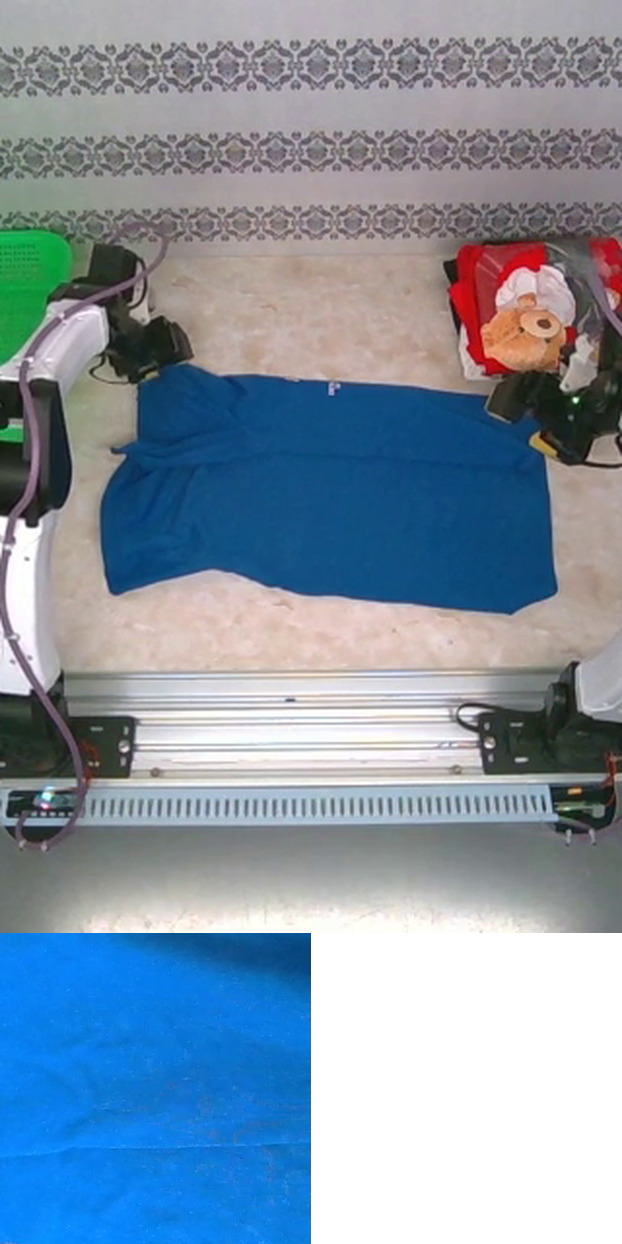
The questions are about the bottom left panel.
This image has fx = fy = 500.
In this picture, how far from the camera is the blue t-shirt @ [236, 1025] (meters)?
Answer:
0.199 m
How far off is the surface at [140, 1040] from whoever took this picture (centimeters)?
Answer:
23.5 cm
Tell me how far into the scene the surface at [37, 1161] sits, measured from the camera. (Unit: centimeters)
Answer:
30.9 cm
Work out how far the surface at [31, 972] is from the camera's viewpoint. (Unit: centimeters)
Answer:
27.5 cm
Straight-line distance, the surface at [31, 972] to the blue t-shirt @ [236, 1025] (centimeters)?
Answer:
12.9 cm
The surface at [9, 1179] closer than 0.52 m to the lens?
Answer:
yes
